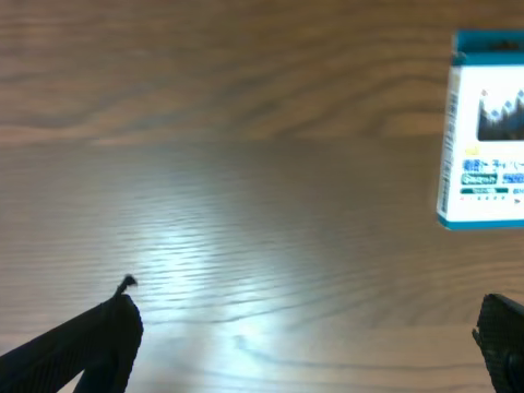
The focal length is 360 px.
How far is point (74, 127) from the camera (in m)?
0.266
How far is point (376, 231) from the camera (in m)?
0.300
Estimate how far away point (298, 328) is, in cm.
32.6
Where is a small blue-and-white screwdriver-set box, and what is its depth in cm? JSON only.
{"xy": [509, 71], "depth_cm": 24.5}
